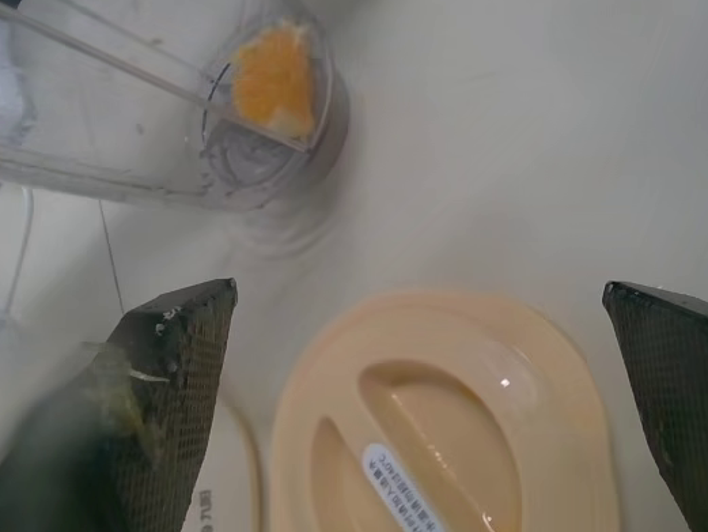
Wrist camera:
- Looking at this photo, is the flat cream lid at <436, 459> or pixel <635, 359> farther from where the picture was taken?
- Probably the flat cream lid at <436, 459>.
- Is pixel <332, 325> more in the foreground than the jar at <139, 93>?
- no
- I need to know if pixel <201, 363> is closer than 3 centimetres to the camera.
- no
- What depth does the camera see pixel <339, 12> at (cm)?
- It's 25.7 centimetres away.
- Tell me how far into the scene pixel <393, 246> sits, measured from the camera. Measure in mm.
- Somewhere near 215 millimetres.
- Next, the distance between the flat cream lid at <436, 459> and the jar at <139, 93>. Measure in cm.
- That's roughly 14.3 centimetres.
